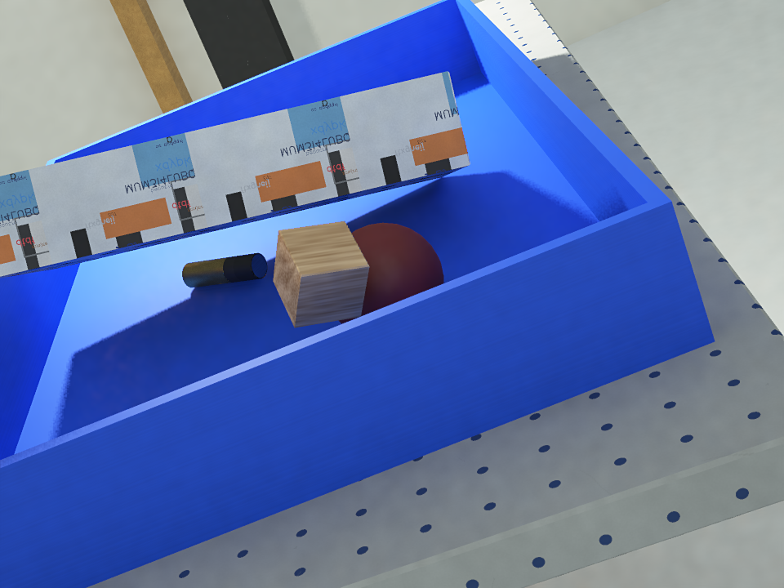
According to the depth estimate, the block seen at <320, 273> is 0.628 meters from the camera.
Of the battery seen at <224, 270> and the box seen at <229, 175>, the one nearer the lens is the box.
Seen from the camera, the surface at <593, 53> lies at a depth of 3.837 meters.
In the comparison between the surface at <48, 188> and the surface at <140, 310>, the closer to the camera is the surface at <48, 188>.
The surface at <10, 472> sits 0.579 meters from the camera.
